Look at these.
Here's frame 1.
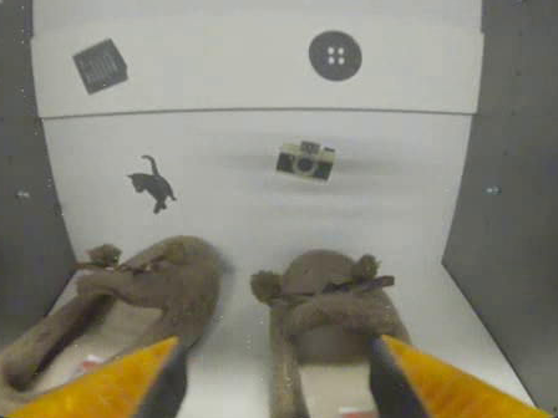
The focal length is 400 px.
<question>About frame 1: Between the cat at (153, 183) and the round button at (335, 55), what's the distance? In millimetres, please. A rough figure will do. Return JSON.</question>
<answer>{"result_mm": 163}</answer>
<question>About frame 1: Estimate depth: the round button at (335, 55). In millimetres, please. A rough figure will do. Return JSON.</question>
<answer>{"result_mm": 244}</answer>
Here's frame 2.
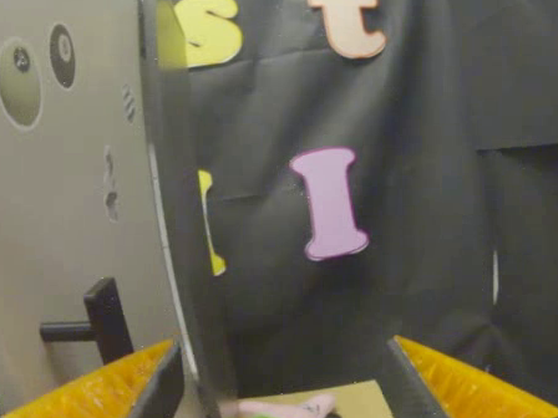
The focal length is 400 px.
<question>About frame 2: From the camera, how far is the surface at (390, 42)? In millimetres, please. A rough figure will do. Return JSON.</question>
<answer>{"result_mm": 1006}</answer>
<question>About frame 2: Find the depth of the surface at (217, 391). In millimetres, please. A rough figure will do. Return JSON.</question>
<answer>{"result_mm": 515}</answer>
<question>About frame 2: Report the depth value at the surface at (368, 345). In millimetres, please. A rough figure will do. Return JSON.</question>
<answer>{"result_mm": 1074}</answer>
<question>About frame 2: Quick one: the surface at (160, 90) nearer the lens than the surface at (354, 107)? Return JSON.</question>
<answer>{"result": true}</answer>
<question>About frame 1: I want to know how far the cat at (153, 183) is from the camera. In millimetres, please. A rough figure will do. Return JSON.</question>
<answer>{"result_mm": 280}</answer>
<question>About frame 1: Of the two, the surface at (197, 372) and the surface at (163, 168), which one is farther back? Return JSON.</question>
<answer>{"result": "surface at (163, 168)"}</answer>
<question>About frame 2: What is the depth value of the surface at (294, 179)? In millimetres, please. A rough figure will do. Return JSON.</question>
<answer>{"result_mm": 1038}</answer>
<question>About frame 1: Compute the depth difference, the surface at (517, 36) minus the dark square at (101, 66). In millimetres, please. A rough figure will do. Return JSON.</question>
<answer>{"result_mm": -36}</answer>
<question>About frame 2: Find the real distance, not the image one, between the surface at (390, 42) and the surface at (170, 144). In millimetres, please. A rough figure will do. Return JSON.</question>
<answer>{"result_mm": 823}</answer>
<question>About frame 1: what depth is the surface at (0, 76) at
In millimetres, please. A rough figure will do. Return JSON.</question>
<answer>{"result_mm": 199}</answer>
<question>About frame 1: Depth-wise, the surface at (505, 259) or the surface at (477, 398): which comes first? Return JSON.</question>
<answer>{"result": "surface at (477, 398)"}</answer>
